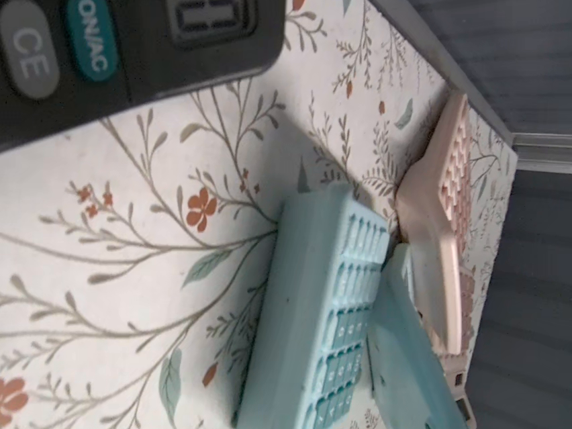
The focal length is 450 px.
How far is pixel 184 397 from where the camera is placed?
0.173 m

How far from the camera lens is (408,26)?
0.320 m

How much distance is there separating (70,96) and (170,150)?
58mm

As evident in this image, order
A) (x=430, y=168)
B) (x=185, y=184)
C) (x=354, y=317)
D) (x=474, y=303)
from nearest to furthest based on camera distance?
(x=185, y=184) < (x=354, y=317) < (x=430, y=168) < (x=474, y=303)

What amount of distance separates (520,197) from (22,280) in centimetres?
72.6

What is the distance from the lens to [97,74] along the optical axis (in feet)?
0.301

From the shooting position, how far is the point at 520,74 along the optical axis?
1.558ft

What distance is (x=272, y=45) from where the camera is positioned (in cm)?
11.6

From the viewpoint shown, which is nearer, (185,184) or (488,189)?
(185,184)

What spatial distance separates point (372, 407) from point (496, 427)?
1.411ft

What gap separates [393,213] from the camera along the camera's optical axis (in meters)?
0.332

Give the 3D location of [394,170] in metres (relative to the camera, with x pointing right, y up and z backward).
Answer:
(0.064, 0.025, -0.321)

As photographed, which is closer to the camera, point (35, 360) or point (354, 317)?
point (35, 360)

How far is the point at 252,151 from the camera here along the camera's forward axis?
18.7cm

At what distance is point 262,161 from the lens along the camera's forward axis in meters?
0.194

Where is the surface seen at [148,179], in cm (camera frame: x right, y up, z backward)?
(-4.5, 1.1, -14.1)

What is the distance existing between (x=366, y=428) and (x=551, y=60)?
311mm

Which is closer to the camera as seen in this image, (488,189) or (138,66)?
(138,66)

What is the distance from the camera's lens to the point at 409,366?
26.3cm

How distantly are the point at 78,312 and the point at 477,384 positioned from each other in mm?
714

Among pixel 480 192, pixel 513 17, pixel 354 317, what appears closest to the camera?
pixel 354 317

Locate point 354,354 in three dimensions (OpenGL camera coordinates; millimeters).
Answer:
(35, -75, -268)

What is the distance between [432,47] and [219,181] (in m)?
0.247
